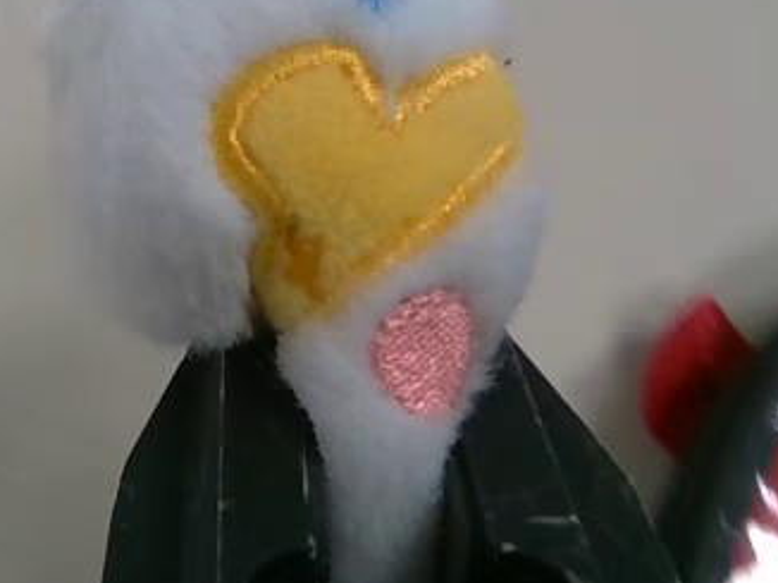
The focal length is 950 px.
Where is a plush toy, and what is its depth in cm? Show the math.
Pixel: (304, 123)
Edge pixels: (118, 303), (541, 217)
Size in the image = √((541 - 118)² + (303 - 217)²) = 432 px
Physical size ≈ 3.5 cm
Depth = focal length · physical size / size in the image = 950 · 3.5 / 432 = 7.7 cm
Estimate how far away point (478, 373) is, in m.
0.071
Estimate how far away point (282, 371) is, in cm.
7.2
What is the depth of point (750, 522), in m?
0.148
